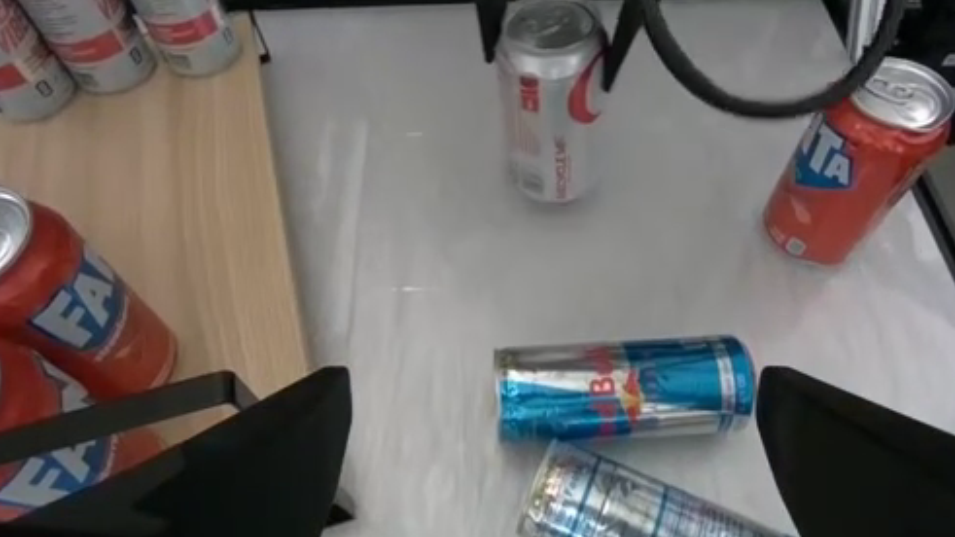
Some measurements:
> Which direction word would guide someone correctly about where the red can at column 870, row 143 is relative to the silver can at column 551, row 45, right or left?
Right.
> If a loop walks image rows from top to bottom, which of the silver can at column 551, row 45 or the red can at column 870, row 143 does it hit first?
The silver can.
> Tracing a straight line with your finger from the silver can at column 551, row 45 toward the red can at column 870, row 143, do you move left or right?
Right.
